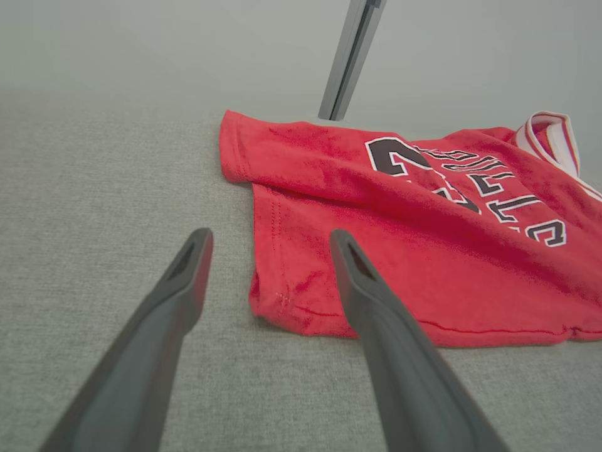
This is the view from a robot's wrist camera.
- Does the garment located at (431, 264) sit beyond the 100 millimetres mark from the camera? (Y/N)
= Y.
- Does the point at (523, 181) sit beyond the 700 millimetres mark from the camera? (Y/N)
= N.
- Does the point at (66, 114) sit beyond the 100 millimetres mark from the camera? (Y/N)
= Y.
